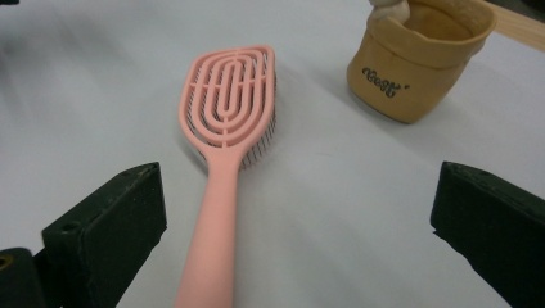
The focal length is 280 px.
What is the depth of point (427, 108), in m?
0.21
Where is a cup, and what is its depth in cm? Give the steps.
Position in the image: (409, 60)
Opposite edges: (379, 18), (458, 77)
Span in the image = sqrt((458 - 379)^2 + (77 - 18)^2) = 99 px
Actual span ≈ 7.1 cm
Depth = focal length * actual span / span in the image = 280 * 7.1 / 99 = 20.1 cm
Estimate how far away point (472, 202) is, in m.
0.07
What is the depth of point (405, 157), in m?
0.21
